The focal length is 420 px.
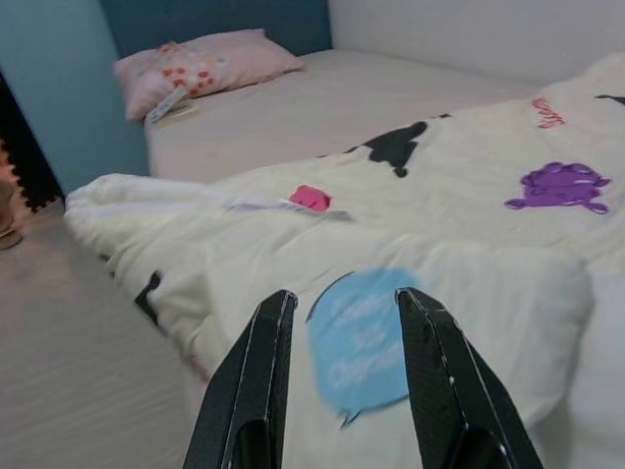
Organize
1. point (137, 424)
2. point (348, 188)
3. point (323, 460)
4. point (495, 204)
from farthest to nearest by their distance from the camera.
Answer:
point (137, 424), point (348, 188), point (495, 204), point (323, 460)

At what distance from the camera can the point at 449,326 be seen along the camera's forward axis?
90 millimetres

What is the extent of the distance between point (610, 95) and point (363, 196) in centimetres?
49.0

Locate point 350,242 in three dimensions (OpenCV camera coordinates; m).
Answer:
(0.030, 0.006, 0.323)

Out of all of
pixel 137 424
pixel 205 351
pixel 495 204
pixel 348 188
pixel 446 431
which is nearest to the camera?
pixel 446 431

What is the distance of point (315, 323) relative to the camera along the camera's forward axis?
0.923 feet

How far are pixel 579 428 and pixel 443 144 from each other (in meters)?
0.485

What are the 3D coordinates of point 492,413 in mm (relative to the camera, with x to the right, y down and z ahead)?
(30, 30, 70)

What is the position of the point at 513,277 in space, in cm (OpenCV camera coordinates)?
(12.7, 2.7, 26.4)

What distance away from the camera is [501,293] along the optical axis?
0.256m

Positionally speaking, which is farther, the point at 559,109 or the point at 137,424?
the point at 137,424

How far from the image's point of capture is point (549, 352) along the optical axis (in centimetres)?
22.2

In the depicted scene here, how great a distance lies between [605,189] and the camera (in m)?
0.457

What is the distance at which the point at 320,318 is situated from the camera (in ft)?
0.920

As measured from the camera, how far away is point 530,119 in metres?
0.659

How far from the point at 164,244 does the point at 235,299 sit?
0.126m

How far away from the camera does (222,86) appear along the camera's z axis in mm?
1434

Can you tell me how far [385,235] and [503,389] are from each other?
0.249 meters

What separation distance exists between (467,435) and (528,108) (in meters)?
0.755

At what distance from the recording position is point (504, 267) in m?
0.272

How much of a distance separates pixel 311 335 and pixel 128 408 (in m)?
0.832

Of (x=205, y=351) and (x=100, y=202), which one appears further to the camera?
(x=100, y=202)

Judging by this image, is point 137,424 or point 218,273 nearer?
point 218,273
